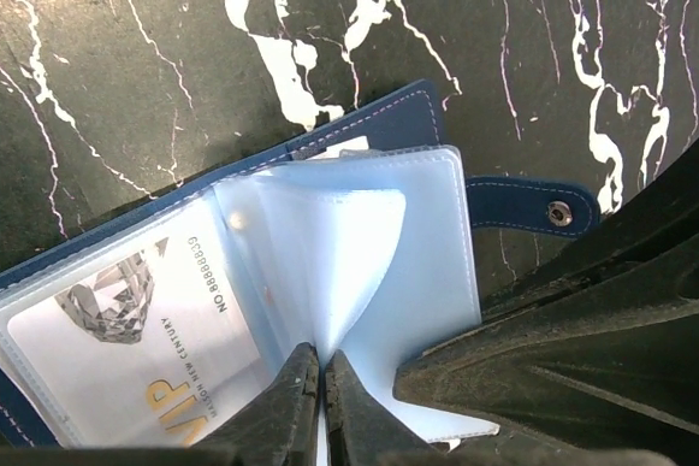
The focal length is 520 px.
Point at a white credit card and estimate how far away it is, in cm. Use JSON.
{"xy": [137, 354], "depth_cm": 14.1}
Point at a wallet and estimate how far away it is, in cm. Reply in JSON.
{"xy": [392, 207], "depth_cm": 13.1}
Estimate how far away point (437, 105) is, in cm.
18.1
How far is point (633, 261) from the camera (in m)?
0.119
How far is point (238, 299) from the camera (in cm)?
15.2
